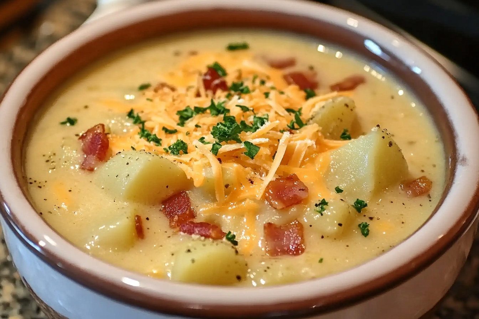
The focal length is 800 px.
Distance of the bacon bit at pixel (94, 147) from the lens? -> Approximately 22.7 centimeters.
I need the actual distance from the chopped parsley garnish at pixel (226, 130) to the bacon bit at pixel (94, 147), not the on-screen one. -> Estimated: 3.9 centimeters.
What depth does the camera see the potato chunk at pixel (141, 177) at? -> Roughly 20.8 centimeters from the viewpoint.
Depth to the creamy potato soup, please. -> The depth is 21.6 centimeters.
